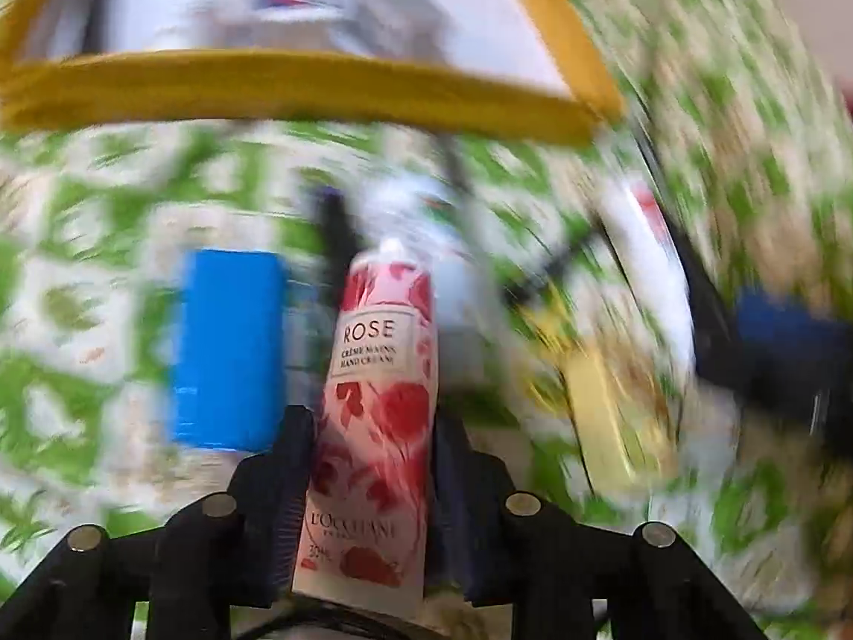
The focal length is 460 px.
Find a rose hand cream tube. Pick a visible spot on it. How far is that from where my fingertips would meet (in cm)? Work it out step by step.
Where the fingertips would meet: at (368, 420), depth ≈ 13.1 cm
Rose hand cream tube: at (360, 555), depth ≈ 9.5 cm
Forward = object depth − fingertip depth = 9.5 − 13.1 = -3.6 cm
Right of the fingertips ≈ -0.2 cm
Down from the fingertips ≈ 2.4 cm
Straight-line distance = √(forward² + right² + down²) = √((-3.6)² + (-0.2)² + 2.4²) = 4.3 cm
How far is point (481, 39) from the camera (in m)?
0.250
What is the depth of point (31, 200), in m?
0.140
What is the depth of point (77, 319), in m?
0.129
